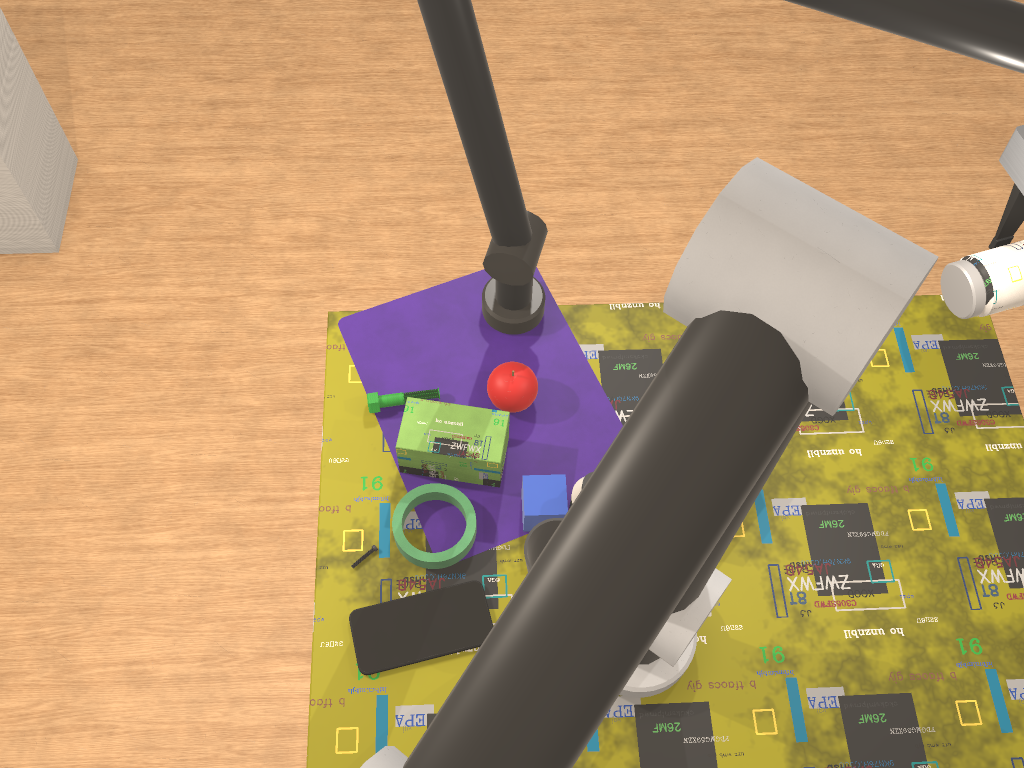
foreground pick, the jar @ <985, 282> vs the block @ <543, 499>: the jar
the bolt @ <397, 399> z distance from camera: 4.2 ft
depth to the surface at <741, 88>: 9.2 ft
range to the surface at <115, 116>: 8.9 ft
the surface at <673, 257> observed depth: 8.3 ft
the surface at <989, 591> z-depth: 4.0 ft
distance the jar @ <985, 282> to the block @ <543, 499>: 1.7 ft
